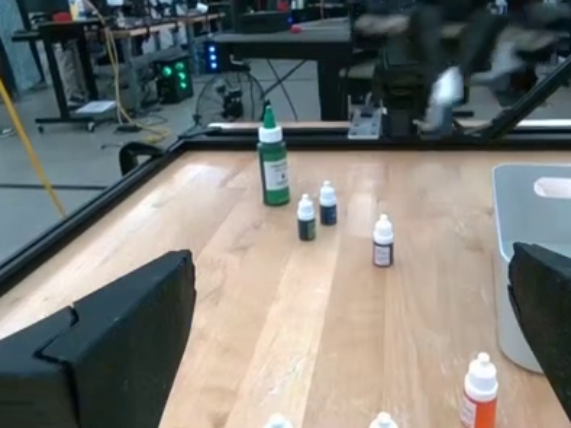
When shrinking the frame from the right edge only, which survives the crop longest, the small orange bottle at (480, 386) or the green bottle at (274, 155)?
the green bottle

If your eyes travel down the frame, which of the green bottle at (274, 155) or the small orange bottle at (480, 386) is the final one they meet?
the small orange bottle

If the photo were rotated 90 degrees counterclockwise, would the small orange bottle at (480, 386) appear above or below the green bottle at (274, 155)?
above

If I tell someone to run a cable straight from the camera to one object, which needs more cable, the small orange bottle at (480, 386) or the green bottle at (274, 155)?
the green bottle

